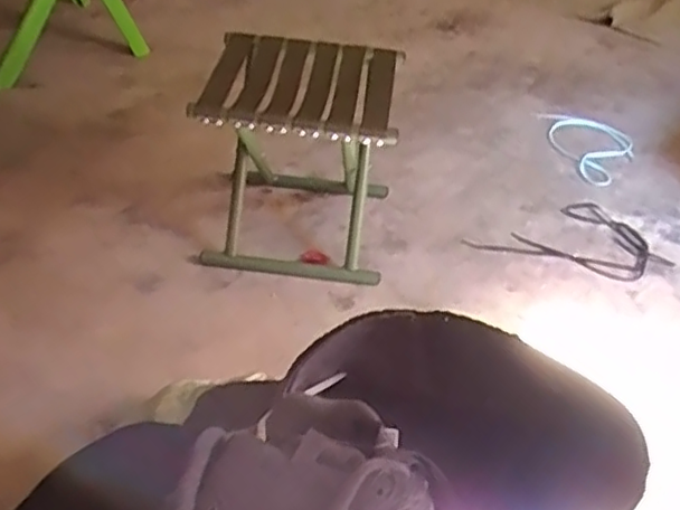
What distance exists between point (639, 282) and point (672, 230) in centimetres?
20.4

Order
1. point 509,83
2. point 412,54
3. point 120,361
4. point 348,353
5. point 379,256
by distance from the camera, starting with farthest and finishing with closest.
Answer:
point 412,54, point 509,83, point 379,256, point 120,361, point 348,353

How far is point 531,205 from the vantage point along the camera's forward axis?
4.862ft

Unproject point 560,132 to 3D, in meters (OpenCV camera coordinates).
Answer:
(0.528, -0.293, 1.719)

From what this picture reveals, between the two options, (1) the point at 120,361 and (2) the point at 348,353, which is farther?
(1) the point at 120,361

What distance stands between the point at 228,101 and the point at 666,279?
0.849 meters

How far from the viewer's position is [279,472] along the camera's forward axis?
356mm

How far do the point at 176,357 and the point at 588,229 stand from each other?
82.9 cm

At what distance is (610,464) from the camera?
1.489ft

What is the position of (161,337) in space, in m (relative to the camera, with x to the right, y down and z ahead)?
(-0.301, 0.139, 1.213)

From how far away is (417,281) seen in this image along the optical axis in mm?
1309

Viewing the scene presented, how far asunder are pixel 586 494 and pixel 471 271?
882 mm

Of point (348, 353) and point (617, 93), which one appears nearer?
point (348, 353)

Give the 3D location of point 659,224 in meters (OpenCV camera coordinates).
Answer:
(0.643, -0.062, 1.447)

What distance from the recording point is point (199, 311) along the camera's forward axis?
123.3 cm

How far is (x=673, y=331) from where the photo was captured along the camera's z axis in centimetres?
122.0

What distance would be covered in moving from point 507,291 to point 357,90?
442 mm

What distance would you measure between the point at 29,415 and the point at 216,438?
703 millimetres

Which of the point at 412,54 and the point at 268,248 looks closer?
the point at 268,248

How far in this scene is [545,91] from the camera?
1.919 metres

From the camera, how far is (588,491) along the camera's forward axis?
453mm

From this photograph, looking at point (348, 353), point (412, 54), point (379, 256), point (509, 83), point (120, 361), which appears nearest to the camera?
point (348, 353)

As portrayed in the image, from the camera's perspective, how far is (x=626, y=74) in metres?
1.963
